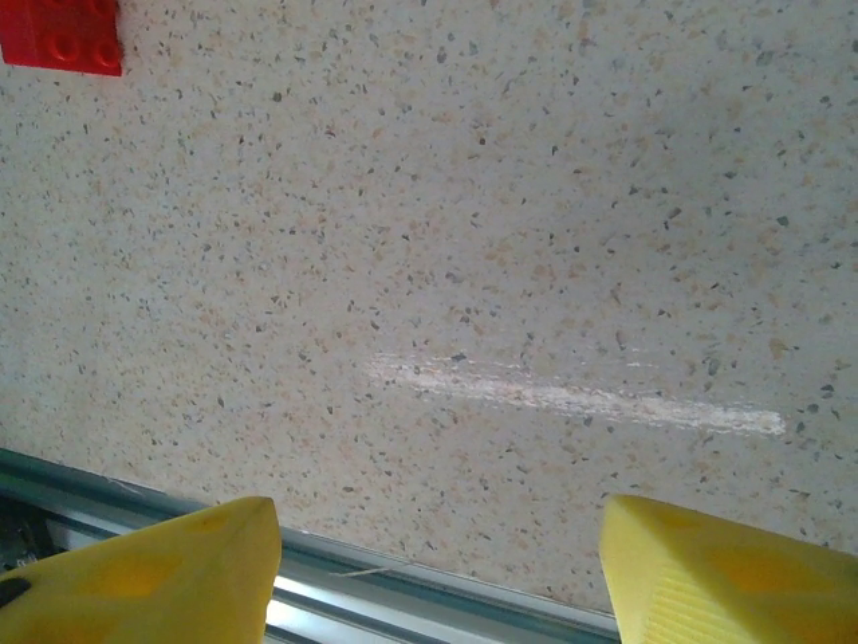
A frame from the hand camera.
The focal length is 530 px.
Reaching the red lego at pixel (x=51, y=34) means the fingers travel 13.4 centimetres to the left, 8.4 centimetres up and 13.9 centimetres forward.
